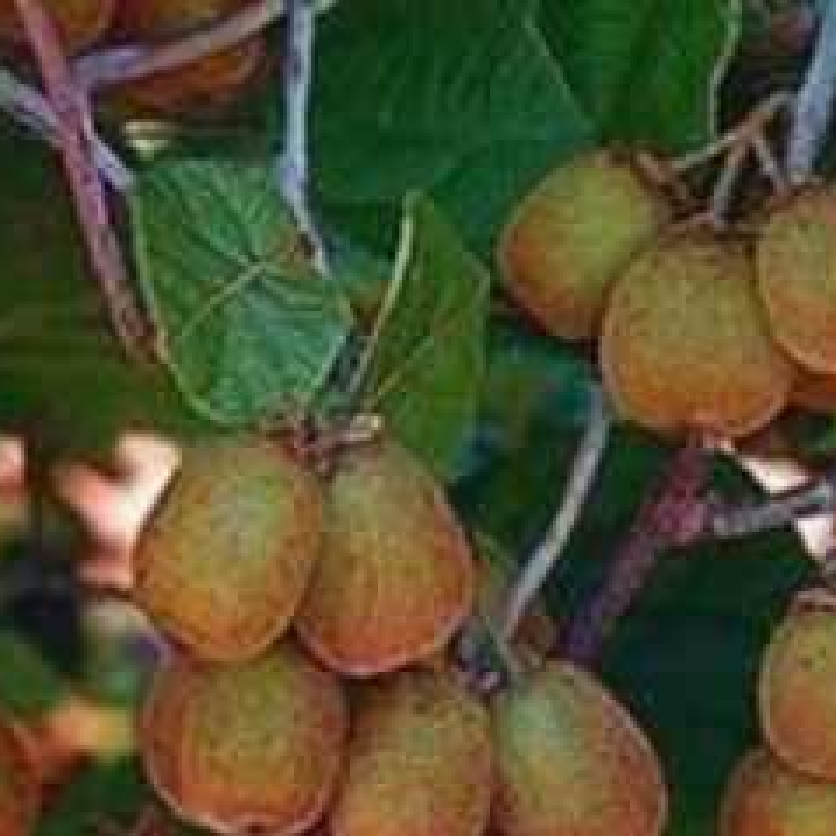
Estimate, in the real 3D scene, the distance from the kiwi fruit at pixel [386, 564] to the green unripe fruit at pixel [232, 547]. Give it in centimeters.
4.1

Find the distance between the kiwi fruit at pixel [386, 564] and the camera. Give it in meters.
2.100

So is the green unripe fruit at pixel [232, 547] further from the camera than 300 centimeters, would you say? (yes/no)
no

